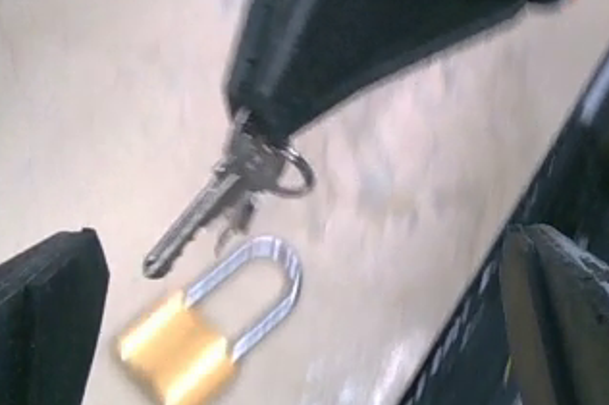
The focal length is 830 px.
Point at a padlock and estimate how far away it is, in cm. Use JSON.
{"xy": [182, 355], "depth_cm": 44.7}
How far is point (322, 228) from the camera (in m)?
0.53
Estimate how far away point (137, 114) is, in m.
0.51
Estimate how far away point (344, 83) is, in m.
0.18
